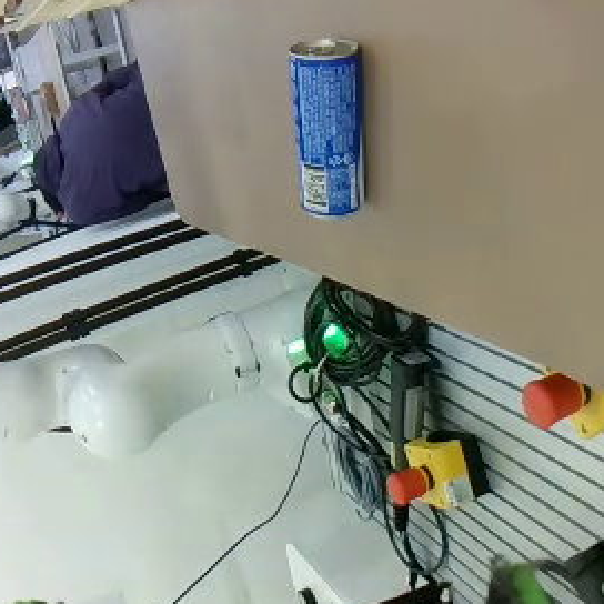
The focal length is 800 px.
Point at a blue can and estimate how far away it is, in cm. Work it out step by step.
Location: (323, 65)
Edges: (295, 128), (360, 127)
Apparent size = √((360 - 295)² + (128 - 127)²) = 65 px
Real size ≈ 4.9 cm
Depth = focal length · real size / apparent size = 800 · 4.9 / 65 = 60.3 cm
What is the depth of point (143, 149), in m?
2.168
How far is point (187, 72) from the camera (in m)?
0.934
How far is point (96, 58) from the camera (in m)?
3.961
